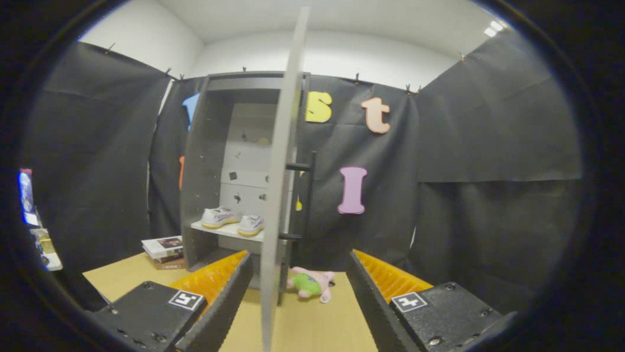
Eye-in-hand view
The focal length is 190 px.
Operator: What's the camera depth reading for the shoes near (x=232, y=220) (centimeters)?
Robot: 69.2 cm.
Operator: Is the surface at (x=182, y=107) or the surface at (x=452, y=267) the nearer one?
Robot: The surface at (x=452, y=267).
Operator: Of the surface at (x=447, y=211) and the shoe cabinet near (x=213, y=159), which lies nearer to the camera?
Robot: The shoe cabinet near (x=213, y=159).
